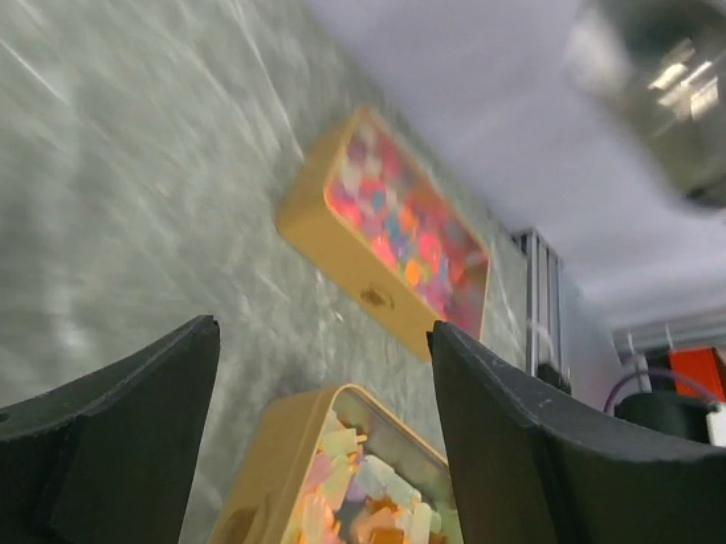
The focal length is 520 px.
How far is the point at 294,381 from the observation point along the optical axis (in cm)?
33.5

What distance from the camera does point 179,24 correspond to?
13.64 inches

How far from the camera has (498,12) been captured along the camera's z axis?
1.596ft

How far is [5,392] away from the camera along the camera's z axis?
0.214m

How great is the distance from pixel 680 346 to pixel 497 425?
860 mm

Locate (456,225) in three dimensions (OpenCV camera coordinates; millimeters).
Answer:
(84, -42, 475)

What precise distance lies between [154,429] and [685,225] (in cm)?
73.5

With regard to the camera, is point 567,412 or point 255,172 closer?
point 567,412

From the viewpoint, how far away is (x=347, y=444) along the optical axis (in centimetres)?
33.2

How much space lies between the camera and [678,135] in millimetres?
267

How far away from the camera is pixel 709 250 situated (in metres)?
0.700

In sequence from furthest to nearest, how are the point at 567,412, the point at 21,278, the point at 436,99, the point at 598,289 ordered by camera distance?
the point at 598,289 > the point at 436,99 > the point at 21,278 > the point at 567,412

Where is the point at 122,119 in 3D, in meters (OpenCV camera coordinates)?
(-0.139, -0.088, 0.293)

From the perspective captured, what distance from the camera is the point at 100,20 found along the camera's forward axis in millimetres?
299

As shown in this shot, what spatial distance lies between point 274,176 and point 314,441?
7.71 inches

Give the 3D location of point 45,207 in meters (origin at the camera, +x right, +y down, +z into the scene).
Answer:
(-0.156, -0.032, 0.247)

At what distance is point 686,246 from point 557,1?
40.5cm

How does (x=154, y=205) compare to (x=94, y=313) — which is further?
(x=154, y=205)

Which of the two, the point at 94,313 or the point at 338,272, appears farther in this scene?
the point at 338,272

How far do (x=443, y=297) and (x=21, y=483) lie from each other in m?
0.424

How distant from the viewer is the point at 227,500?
27.4cm

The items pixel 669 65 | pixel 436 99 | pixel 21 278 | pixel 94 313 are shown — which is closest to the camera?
pixel 21 278

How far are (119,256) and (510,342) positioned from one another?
437 millimetres
